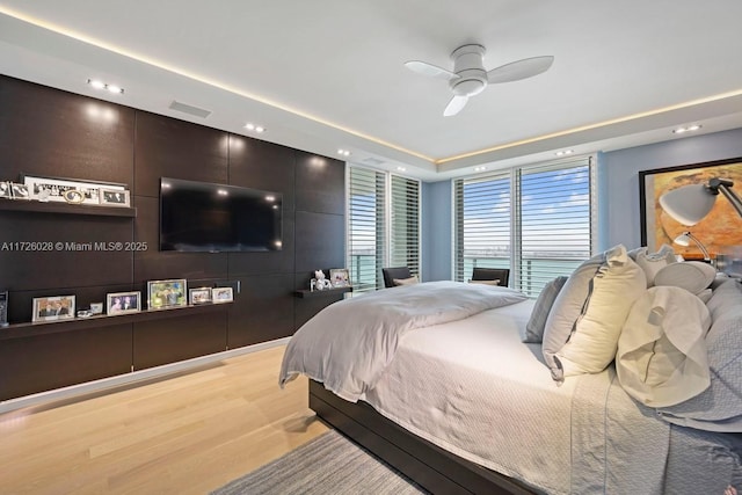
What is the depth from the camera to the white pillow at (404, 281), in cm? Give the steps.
Opposite edges: (393, 283), (418, 279)
Real span across the view ≈ 35.0 cm
Span in the image = √((418 - 393)² + (283 - 279)²) = 25 px
Focal length ≈ 330 px
Distance = focal length · real span / span in the image = 330 · 35.0 / 25 = 462.0 cm
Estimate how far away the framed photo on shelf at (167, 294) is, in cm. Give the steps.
Opposite edges: (147, 294), (187, 294)
Real span across the view ≈ 38.4 cm
Span in the image = 187 - 147 = 40 px
Distance = focal length · real span / span in the image = 330 · 38.4 / 40 = 316.8 cm
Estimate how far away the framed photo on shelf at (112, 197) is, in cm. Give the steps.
Opposite edges: (99, 197), (130, 197)
Real span across the view ≈ 26.7 cm
Span in the image = 130 - 99 = 31 px
Distance = focal length · real span / span in the image = 330 · 26.7 / 31 = 284.2 cm
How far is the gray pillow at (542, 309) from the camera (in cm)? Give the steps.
Opposite edges: (557, 276), (530, 343)
Real span across the view ≈ 36.6 cm
Span in the image = √((557 - 530)² + (343 - 276)²) = 72 px
Distance = focal length · real span / span in the image = 330 · 36.6 / 72 = 167.8 cm
